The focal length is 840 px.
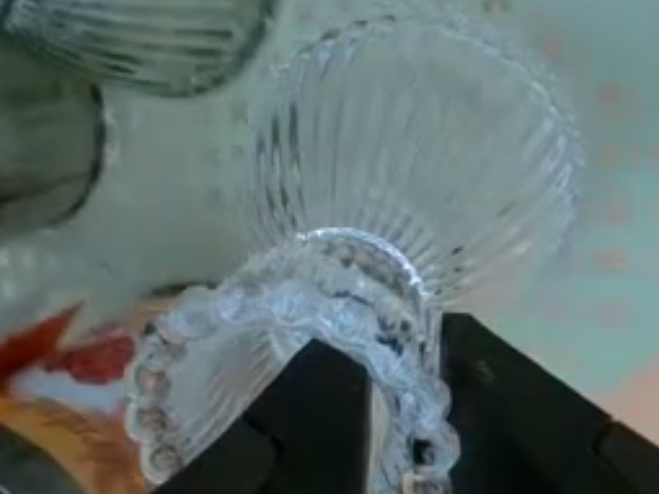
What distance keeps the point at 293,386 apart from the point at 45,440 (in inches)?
4.01

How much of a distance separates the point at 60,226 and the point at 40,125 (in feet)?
0.165

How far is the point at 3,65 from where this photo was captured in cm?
20.5

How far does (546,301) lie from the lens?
0.619 feet

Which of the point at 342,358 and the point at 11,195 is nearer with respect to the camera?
the point at 342,358

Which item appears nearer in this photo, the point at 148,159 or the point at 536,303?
the point at 536,303

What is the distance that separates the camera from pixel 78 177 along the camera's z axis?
0.234 meters

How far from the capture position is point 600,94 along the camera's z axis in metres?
0.168

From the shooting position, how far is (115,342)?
0.649 feet

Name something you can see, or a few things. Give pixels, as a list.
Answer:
- clear ribbed glass holder (388,223)

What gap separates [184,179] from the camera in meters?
0.227

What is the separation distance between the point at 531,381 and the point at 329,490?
3.0 centimetres

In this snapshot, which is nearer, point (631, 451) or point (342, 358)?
point (631, 451)

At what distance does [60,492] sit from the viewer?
160 millimetres

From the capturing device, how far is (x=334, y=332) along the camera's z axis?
0.318ft

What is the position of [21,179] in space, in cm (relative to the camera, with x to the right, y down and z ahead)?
(-7.9, -1.7, 21.4)

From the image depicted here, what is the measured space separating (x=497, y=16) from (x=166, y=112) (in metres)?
0.095

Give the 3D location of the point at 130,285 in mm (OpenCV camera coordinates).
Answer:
(-60, 11, 251)
